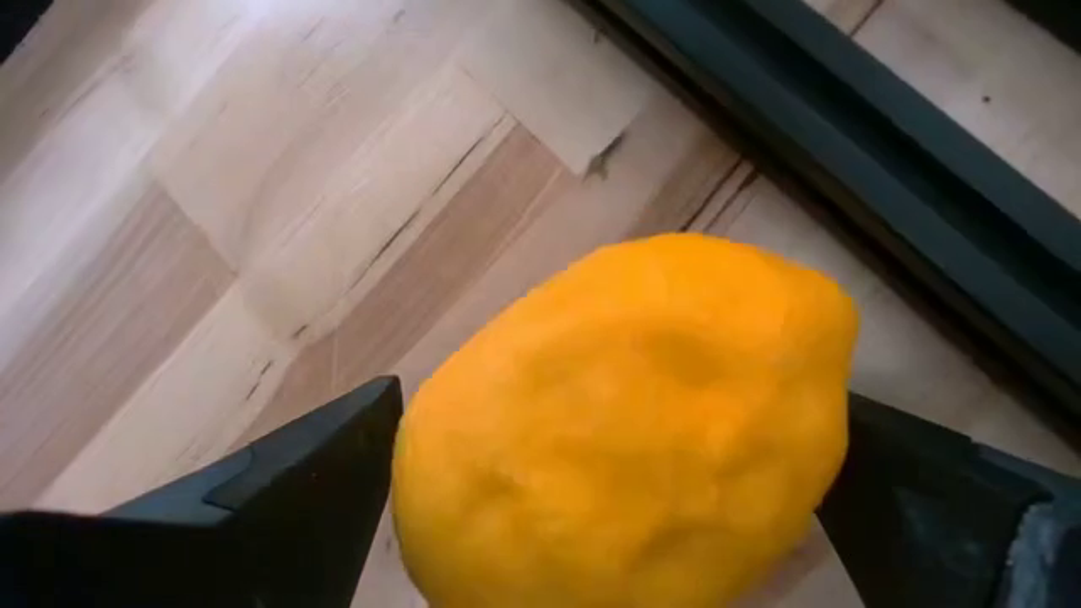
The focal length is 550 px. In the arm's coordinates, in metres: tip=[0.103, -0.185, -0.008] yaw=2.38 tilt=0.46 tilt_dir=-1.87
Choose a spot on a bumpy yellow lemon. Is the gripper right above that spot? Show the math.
Bumpy yellow lemon: at (625, 421)
Going straight down, the gripper lands at: (605, 398)
Offset right in the picture ≈ 0.008 m
Offset up in the picture ≈ 0.002 m
Picture right, in the arm's axes = (cos(yaw), sin(yaw)) = (cos(2.38), sin(2.38)) = (-0.724, 0.690)
Picture up, in the arm's axes = (-sin(yaw), cos(yaw)) = (-0.690, -0.724)
Move = offset right × picture right + offset up × picture up = 0.008 × (-0.724, 0.690) + 0.002 × (-0.690, -0.724) = (-0.007, 0.004) m
Target = tip + move = (0.103, -0.185) + (-0.007, 0.004) = (0.096, -0.181) m
Distance to move = √((-0.007)² + 0.004²) = 0.008 m
Lined up (within 0.02 m)? 0.008 < 0.02, so yes
